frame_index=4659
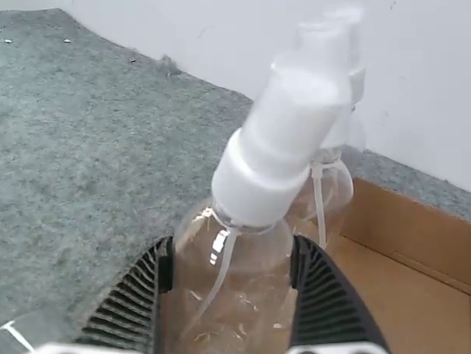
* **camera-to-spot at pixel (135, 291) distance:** 9.5 cm
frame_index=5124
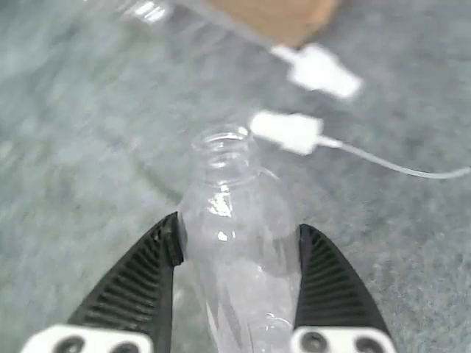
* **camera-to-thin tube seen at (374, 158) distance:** 23.1 cm
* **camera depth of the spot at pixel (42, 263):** 22.0 cm
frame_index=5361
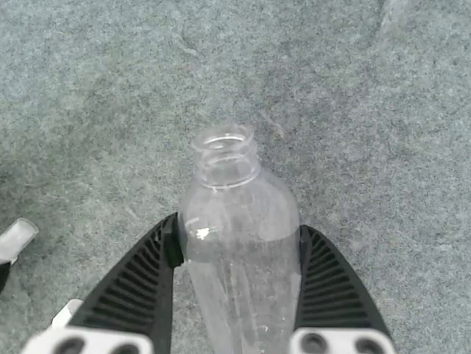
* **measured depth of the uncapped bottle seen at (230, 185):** 12.9 cm
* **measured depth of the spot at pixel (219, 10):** 29.2 cm
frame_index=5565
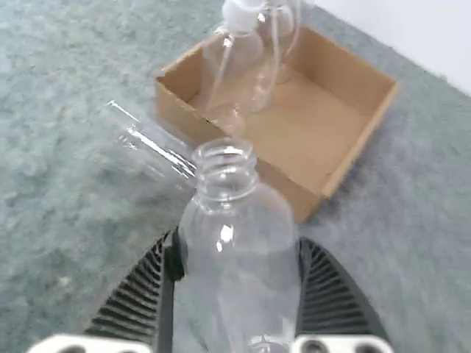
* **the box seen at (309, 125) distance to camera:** 34.7 cm
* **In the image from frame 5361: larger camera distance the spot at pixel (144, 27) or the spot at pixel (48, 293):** the spot at pixel (144, 27)
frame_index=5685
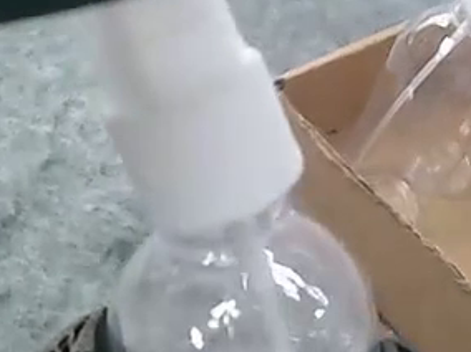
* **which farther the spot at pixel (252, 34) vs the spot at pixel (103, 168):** the spot at pixel (252, 34)
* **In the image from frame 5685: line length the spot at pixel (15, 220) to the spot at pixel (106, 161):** 4.4 cm
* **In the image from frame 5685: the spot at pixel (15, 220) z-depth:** 27.1 cm
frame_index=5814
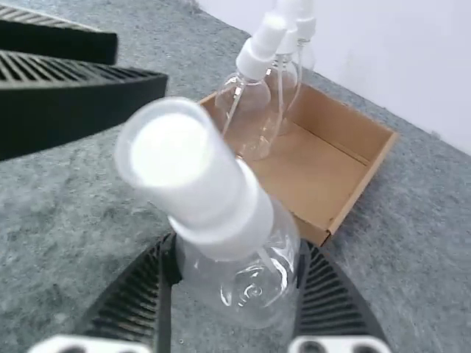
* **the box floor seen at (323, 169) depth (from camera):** 36.1 cm
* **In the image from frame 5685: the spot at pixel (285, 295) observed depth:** 10.9 cm
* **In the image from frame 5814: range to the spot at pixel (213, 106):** 32.0 cm
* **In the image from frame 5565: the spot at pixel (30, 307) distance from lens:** 20.5 cm
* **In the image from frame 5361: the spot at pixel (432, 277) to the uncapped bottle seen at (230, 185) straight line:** 20.0 cm
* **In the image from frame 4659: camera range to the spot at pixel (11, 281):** 19.6 cm
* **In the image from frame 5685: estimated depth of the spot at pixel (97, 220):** 27.9 cm
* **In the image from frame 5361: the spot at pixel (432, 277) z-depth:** 24.7 cm
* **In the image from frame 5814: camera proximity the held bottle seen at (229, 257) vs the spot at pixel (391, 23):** the held bottle seen at (229, 257)
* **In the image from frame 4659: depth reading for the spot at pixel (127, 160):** 29.0 cm
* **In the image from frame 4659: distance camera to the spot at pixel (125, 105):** 35.7 cm
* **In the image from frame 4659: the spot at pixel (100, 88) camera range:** 37.7 cm
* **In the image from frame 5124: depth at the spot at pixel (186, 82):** 21.5 cm
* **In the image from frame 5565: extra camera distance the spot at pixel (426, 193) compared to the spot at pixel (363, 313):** 23.5 cm
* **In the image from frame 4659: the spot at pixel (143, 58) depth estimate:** 45.2 cm
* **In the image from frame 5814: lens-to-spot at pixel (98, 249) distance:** 23.1 cm
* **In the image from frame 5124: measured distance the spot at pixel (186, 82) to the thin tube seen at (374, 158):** 13.8 cm
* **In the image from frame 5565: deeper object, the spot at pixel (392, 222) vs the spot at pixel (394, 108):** the spot at pixel (394, 108)
